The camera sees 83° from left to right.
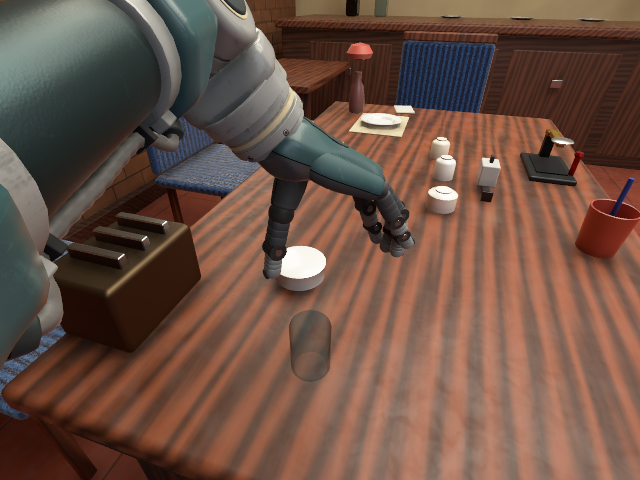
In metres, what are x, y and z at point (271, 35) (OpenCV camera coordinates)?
(-0.533, -2.248, 3.944)

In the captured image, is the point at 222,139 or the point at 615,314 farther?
the point at 615,314

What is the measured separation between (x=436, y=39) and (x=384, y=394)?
2318 mm

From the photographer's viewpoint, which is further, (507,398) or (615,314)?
(615,314)

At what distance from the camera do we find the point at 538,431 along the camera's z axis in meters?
0.47

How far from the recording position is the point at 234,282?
2.330 feet

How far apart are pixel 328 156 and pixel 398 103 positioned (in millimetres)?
2452

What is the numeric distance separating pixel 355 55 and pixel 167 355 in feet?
4.82

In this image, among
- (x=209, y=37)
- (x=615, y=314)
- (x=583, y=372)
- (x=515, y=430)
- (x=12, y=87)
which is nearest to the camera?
(x=12, y=87)

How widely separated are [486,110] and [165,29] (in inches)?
142.19

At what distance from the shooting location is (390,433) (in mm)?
467

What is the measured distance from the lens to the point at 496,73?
119.74 inches

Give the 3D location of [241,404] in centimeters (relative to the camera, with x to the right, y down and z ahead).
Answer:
(-10.9, 22.9, 49.9)

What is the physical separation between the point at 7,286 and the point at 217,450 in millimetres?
470

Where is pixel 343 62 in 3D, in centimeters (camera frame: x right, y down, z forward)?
(20.5, -154.5, 312.3)

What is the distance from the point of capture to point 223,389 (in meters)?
0.52

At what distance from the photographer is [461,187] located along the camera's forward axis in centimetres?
107.1

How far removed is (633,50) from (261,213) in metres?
3.36

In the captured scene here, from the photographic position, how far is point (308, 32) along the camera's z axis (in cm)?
331.4

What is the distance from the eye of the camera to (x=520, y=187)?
1.07m

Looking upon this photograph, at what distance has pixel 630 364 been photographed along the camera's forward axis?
1.831 ft

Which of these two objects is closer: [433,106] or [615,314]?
[615,314]

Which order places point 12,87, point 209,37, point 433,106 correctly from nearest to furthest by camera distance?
point 12,87 < point 209,37 < point 433,106
